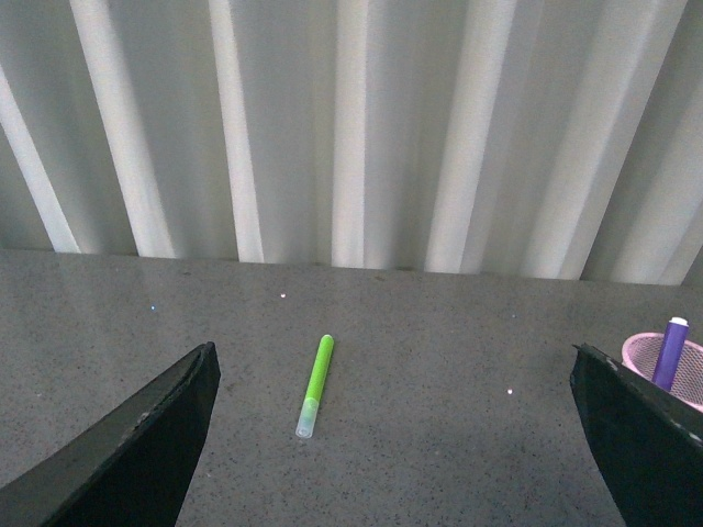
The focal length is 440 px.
> Specify the displacement of the fingertips to the green marker at pixel x=305, y=423, resolved along the gripper's left-right, up-down and forward-back axes.
[a] 5 centimetres to the right, 26 centimetres up, 21 centimetres forward
[b] 5 centimetres to the left, 26 centimetres down, 21 centimetres forward
[c] 5 centimetres to the left, 26 centimetres up, 21 centimetres forward
[d] 5 centimetres to the right, 26 centimetres down, 21 centimetres forward
[b] 5 centimetres to the left, 26 centimetres down, 21 centimetres forward
> how far left or right do the fingers have to go to be in line with the purple pen at pixel x=677, y=328
[a] 29 centimetres to the right
[b] 29 centimetres to the left
[a] 29 centimetres to the right
